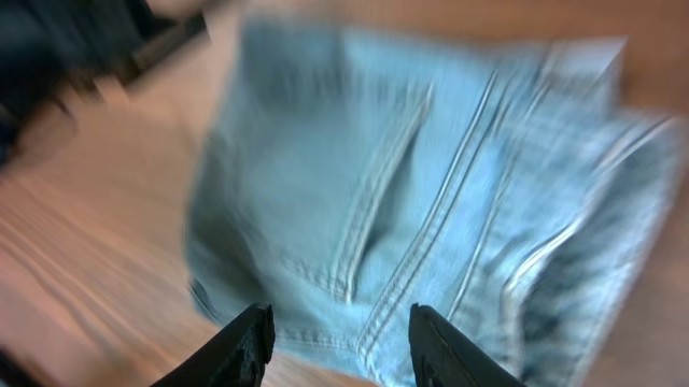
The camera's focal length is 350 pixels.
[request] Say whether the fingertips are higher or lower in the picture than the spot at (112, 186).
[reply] Lower.
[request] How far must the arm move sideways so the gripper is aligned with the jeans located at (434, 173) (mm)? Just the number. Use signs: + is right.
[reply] +65
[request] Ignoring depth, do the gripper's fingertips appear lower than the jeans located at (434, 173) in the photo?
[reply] Yes.
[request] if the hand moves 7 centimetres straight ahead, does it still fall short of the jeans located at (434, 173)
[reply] Yes.
